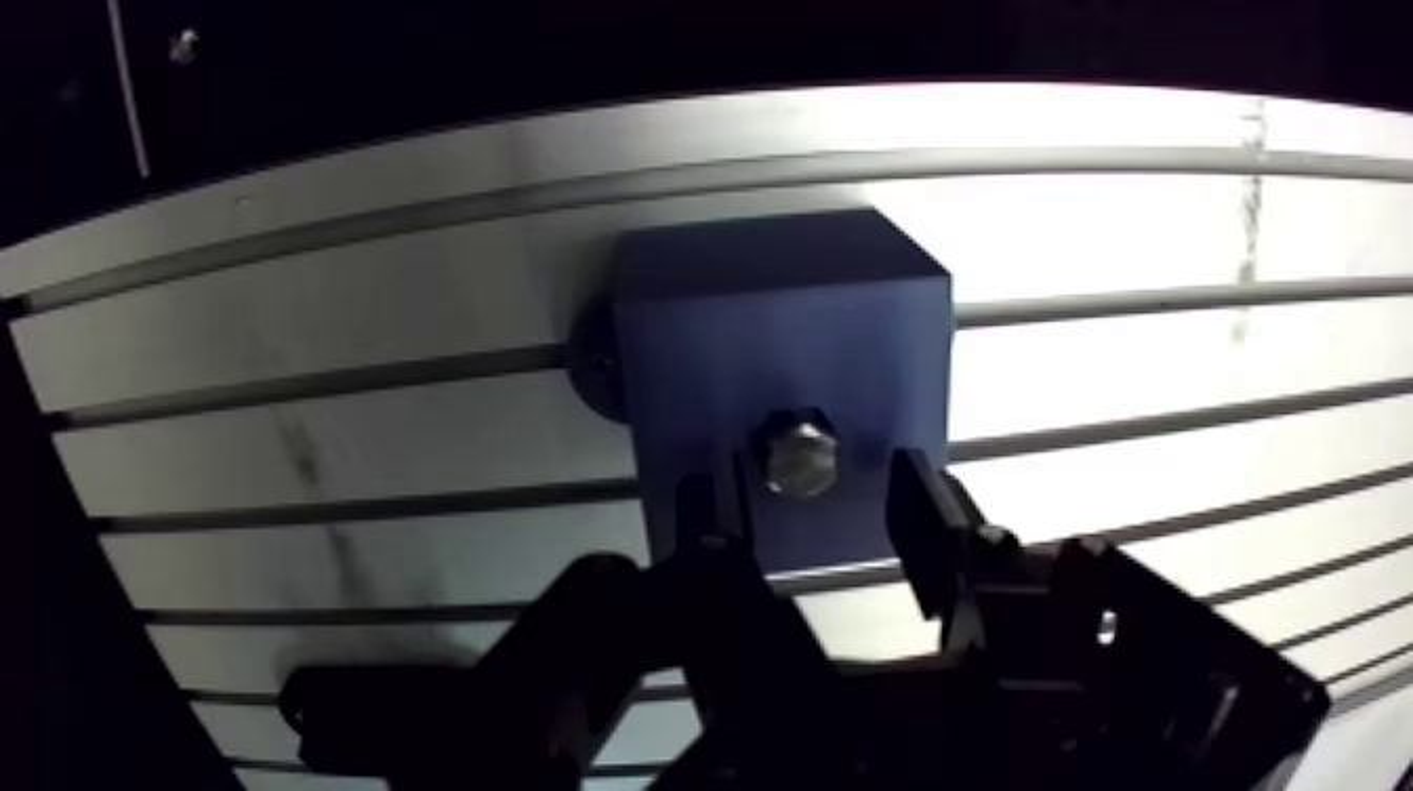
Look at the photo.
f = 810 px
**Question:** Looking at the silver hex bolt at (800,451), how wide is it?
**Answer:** 0.7 inches

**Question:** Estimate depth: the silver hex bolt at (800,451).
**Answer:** 6.9 inches

